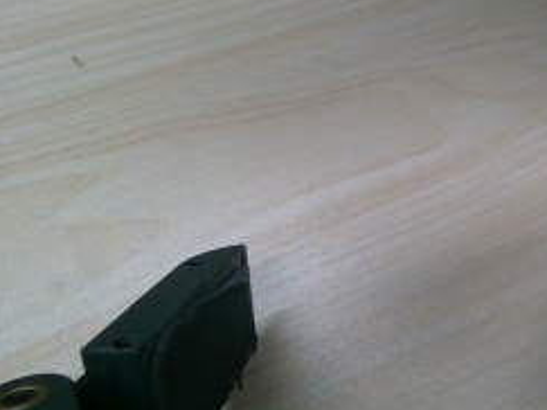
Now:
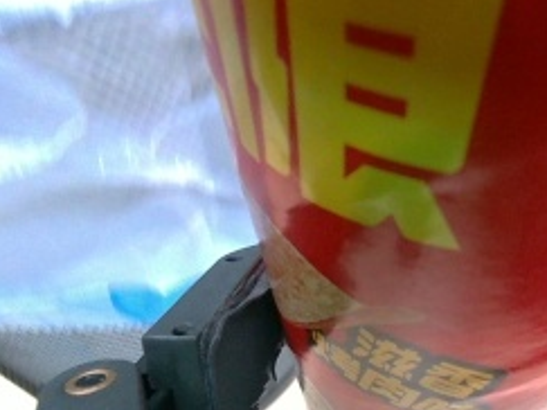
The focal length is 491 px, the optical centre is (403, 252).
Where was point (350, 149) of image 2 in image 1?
out of view
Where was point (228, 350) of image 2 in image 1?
on the gripper
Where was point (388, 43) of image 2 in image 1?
moved
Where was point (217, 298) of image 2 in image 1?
on the gripper
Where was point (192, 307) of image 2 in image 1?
on the gripper
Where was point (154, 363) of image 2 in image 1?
on the gripper
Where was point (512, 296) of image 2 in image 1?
out of view
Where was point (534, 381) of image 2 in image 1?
out of view
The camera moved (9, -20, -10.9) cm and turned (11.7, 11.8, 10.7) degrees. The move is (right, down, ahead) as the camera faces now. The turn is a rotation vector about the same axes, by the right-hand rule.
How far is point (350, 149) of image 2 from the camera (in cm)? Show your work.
In image 1: out of view, so can't triangulate
Depth ≈ 4.3 cm
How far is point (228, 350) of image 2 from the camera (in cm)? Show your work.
In image 1: it moves with the camera, so can't triangulate
Depth ≈ 7.4 cm
